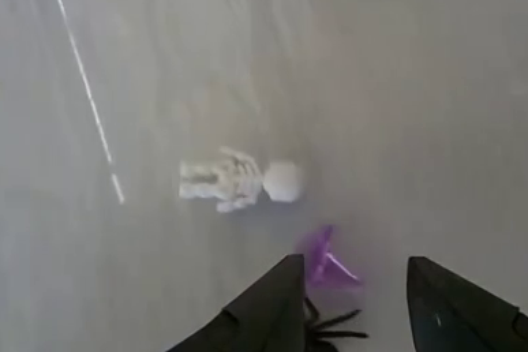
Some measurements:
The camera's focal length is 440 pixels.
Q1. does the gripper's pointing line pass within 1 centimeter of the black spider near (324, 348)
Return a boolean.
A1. False

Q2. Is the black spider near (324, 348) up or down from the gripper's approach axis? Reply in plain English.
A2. In the gripper's own frame, pointing straight at the black spider near (324, 348) requires the gripper to move down.

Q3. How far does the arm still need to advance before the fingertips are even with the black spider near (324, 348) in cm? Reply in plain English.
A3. Moving straight along its axis, the tool tip reaches the level of the black spider near (324, 348) after 0.9 centimeters.

